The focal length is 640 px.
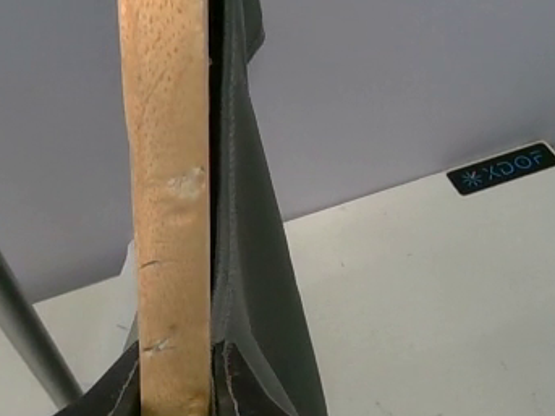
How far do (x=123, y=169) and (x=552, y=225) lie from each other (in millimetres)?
404

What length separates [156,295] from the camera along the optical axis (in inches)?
3.81

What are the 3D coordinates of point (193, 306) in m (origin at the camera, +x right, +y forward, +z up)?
(-0.013, 0.099, -0.016)

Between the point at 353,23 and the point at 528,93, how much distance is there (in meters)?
0.225

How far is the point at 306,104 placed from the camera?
0.555m

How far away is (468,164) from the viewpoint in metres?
0.685

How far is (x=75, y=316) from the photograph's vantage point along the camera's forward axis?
57.9 centimetres

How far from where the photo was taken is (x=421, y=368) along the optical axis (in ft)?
1.763

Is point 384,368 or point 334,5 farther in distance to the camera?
point 384,368

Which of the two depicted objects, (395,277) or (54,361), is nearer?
(54,361)

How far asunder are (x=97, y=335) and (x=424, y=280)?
30.2 centimetres

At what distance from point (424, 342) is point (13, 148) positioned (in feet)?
1.234

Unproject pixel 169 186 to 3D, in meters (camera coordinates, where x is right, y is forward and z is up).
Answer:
(-0.016, 0.093, 0.003)

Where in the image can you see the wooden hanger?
[167, 165]

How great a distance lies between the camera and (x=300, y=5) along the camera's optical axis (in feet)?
1.600

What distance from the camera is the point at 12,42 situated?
425 mm

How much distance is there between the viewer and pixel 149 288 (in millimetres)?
97

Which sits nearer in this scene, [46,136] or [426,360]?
[46,136]
